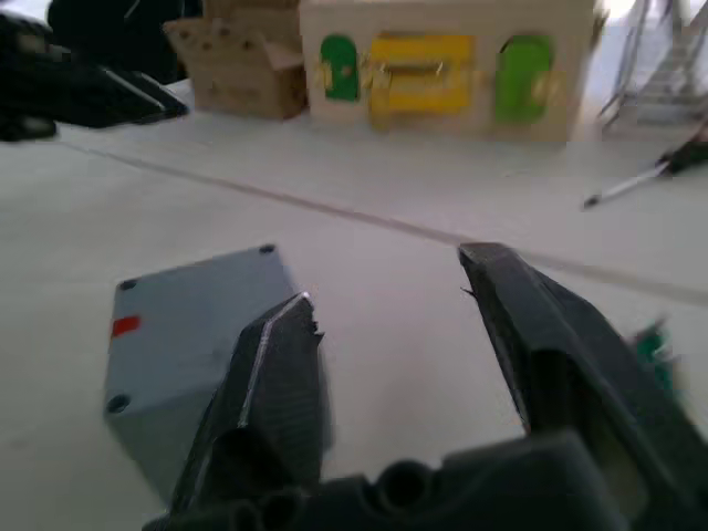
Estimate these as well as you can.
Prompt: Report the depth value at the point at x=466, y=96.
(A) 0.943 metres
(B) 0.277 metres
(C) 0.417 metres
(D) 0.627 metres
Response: C

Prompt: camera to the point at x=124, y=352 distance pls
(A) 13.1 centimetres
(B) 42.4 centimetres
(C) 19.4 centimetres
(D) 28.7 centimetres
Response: A

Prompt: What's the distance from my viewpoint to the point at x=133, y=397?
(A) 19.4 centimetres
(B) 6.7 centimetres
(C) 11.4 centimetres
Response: C

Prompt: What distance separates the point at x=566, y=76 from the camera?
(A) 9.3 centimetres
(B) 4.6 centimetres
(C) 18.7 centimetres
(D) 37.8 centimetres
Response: D

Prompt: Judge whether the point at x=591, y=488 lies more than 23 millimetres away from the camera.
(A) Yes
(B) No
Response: A

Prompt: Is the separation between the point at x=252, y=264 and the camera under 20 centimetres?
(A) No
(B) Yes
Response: B

